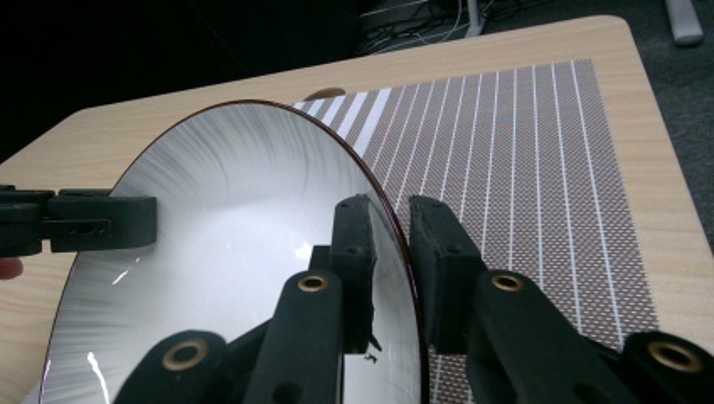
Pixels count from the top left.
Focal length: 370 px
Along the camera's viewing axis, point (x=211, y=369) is 5.4 cm out.
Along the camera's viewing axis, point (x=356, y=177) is 11.6 cm out.
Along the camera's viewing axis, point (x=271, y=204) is 16.4 cm out.
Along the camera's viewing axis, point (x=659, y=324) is 13.3 cm out.
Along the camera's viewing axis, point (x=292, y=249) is 15.8 cm out.
